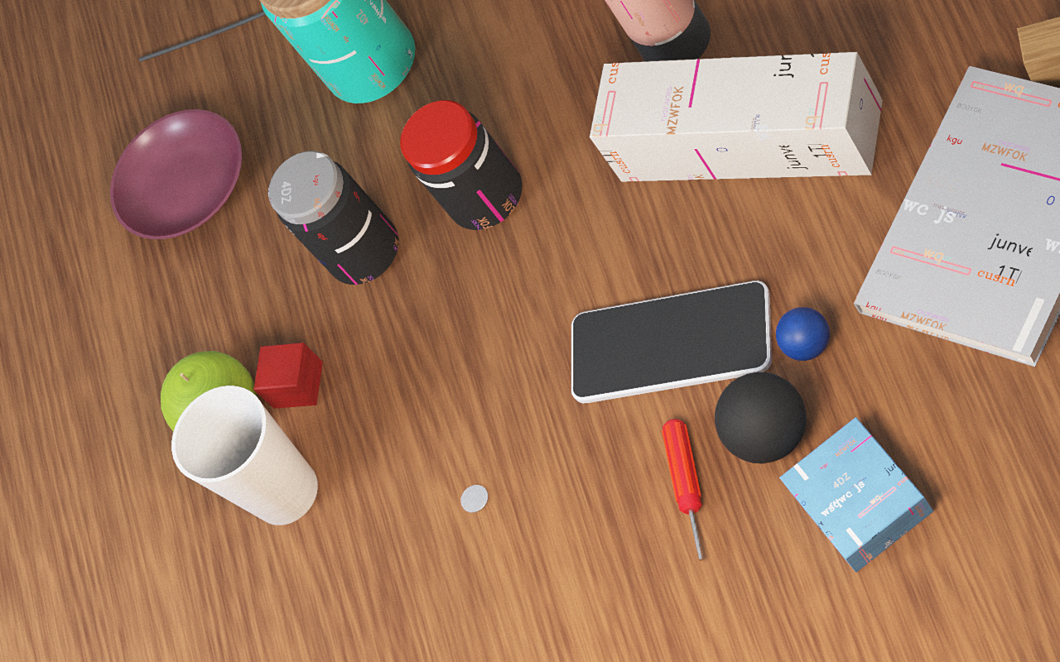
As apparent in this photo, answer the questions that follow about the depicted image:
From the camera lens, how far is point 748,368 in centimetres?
204.3

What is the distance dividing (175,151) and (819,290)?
2.014ft

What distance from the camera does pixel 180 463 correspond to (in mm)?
2070

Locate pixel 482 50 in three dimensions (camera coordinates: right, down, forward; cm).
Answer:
(-4.0, -23.4, 228.6)

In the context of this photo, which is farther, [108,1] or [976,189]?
[108,1]

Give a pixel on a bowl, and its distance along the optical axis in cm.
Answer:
[175, 174], 234.8 cm

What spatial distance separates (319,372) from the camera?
219.6cm

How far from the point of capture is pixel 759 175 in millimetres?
2121

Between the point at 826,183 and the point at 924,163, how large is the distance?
8.4 centimetres

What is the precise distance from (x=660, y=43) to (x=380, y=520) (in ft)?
1.430

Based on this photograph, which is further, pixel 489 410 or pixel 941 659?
pixel 489 410

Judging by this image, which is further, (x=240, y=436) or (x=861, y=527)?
(x=240, y=436)

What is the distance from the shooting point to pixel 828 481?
195.4cm

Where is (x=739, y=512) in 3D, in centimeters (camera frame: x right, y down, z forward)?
(15.3, 13.3, 200.2)

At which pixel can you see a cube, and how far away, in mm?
(288, 375), 2164 mm

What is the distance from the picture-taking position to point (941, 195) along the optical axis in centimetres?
203.6

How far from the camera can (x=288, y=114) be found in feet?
7.660

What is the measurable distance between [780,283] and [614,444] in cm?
17.5

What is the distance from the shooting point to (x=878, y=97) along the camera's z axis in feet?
6.899
